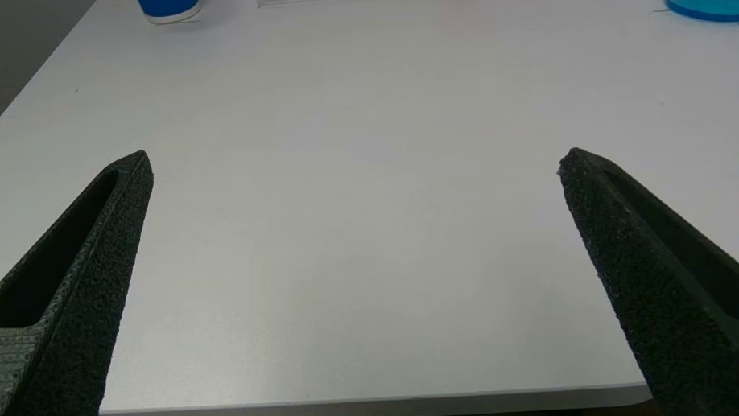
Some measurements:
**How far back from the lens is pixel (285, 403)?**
8.6 inches.

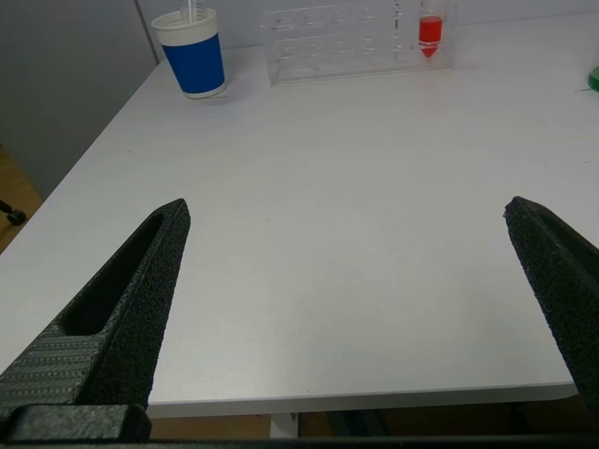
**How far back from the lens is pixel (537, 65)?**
18.9 inches.

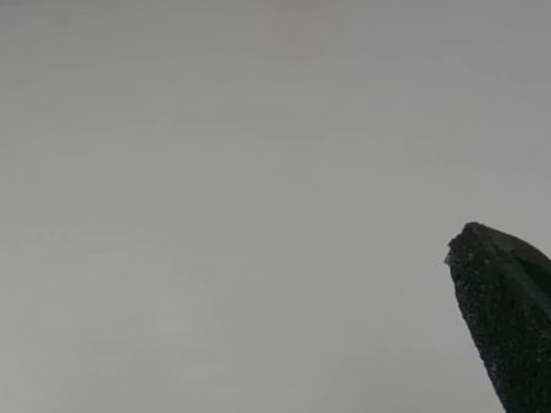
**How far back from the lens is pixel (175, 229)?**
13.0 inches.

